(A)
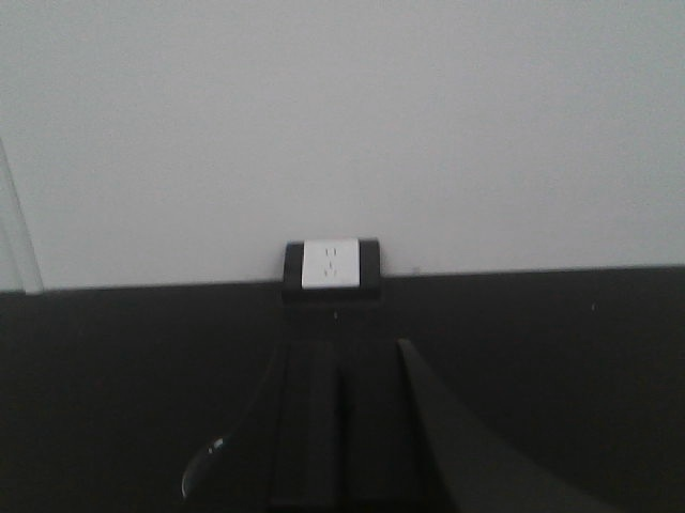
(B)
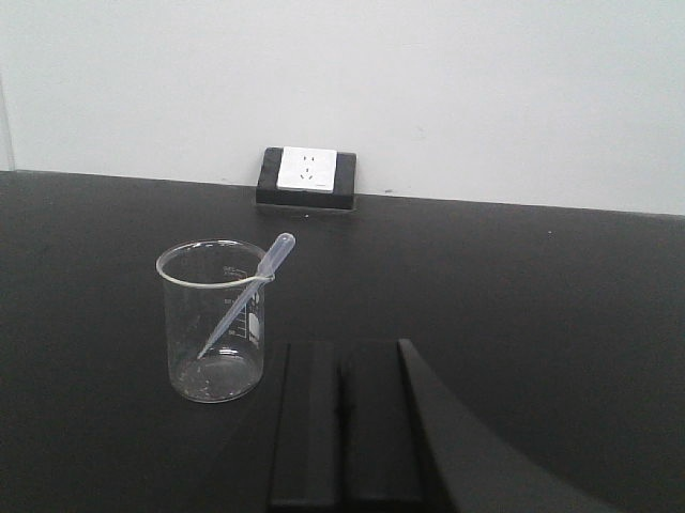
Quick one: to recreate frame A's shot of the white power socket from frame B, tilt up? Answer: yes
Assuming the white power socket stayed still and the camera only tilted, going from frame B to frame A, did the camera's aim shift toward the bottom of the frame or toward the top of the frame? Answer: toward the top of the frame
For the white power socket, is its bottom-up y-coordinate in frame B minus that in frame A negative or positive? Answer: positive
